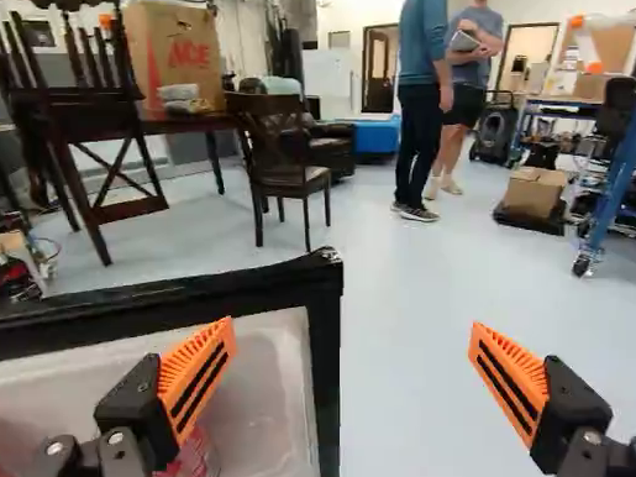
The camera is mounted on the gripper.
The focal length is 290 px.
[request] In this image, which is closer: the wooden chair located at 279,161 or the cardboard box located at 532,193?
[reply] wooden chair
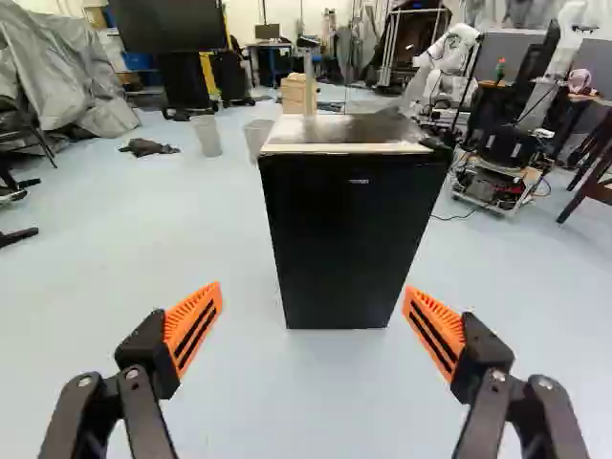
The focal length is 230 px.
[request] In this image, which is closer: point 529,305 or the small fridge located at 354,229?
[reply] small fridge located at 354,229
